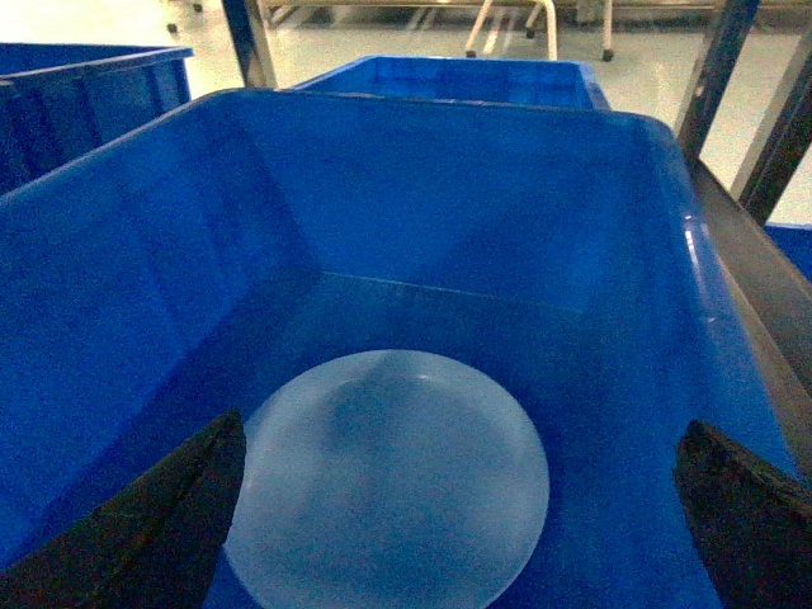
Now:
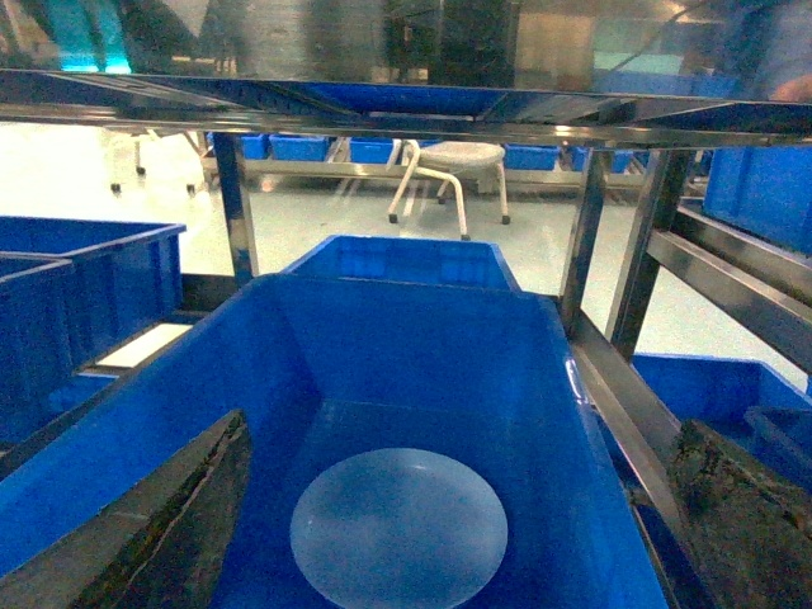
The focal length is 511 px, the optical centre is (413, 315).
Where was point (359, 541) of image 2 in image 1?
[325, 487]
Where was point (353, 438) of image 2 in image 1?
[351, 328]
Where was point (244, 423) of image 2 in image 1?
on the gripper
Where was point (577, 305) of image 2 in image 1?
[695, 154]
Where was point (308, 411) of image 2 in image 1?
[300, 287]
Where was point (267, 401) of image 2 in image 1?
[237, 273]
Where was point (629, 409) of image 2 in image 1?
[761, 302]
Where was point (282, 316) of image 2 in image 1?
[253, 153]
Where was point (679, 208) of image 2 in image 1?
out of view
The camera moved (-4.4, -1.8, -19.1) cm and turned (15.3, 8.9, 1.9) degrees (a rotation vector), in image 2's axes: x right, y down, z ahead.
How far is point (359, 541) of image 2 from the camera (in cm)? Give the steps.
Match in image 1: (325, 487)
Lens distortion: small
With the camera's turn undone = (325, 487) rotated by (-15.3, -8.9, -1.9) degrees = (230, 676)
Shift in y = 676 - 541 = 135 px
Pixels from centre = 676 - 315 = 361 px
Depth = (focal length * move down - pixels from centre * move ahead) / shift = (511 * (-1.8) - 361 * (-19.1)) / 135 = (-919.8 - (-6895.1)) / 135 = 5975.3 / 135 = 44.3 cm
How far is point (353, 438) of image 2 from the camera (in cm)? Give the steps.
Match in image 1: (351, 328)
Lens distortion: small
With the camera's turn undone = (351, 328) rotated by (-15.3, -8.9, -1.9) degrees = (266, 476)
Shift in x = 266 - 353 = -87 px
Pixels from centre = 266 - 413 = -147 px
Depth = (focal length * move right - pixels from centre * move ahead) / shift = (511 * (-4.4) - (-147) * (-19.1)) / (-87) = (-2248.4 - 2807.7) / (-87) = -5056.1 / (-87) = 58.1 cm
